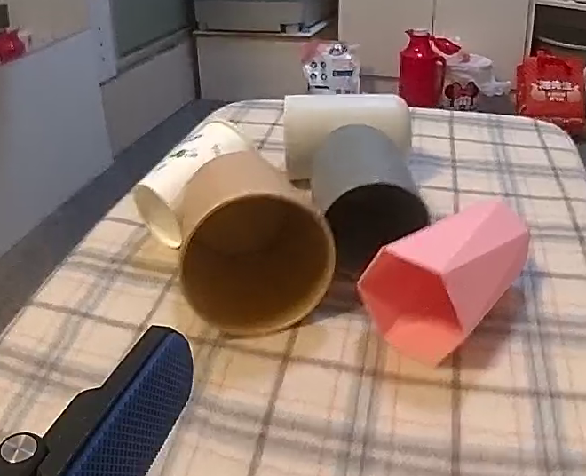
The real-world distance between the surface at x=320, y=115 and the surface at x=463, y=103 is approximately 1400 mm.
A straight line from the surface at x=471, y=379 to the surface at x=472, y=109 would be 1592 mm long.
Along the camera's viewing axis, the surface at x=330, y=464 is 242 mm out.
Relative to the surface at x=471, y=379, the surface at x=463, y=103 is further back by 1404 mm.
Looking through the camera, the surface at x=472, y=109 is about 1703 mm away.
